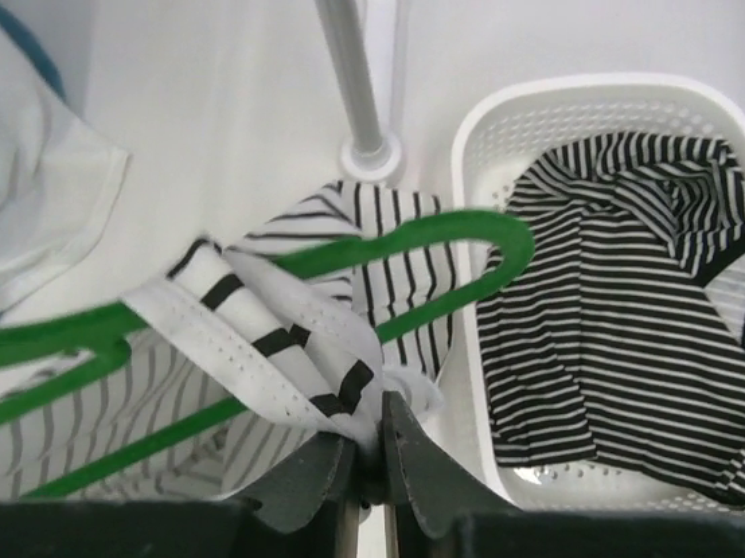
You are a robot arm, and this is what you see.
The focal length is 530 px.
**Question:** Looking at this frame, should the TCP go left to align with the white basket @ x=526, y=120?
**Answer:** No

